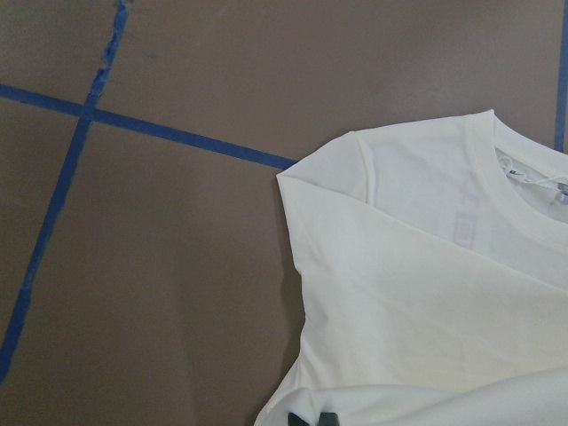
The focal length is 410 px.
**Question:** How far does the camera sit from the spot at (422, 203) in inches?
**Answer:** 13.4 inches.

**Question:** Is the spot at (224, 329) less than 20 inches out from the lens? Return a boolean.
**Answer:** True

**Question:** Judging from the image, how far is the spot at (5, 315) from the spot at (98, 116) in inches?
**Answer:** 6.2 inches.

